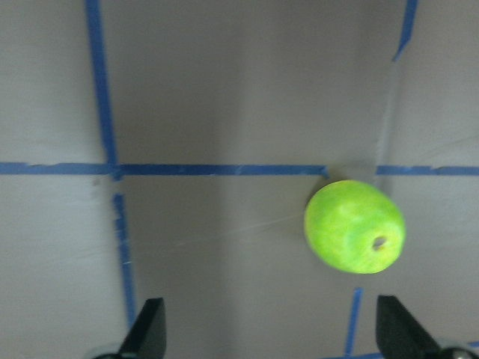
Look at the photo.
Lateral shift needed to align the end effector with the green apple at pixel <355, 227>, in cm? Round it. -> 8cm to the right.
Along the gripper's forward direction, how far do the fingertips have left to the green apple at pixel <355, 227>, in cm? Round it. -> Approximately 12cm.
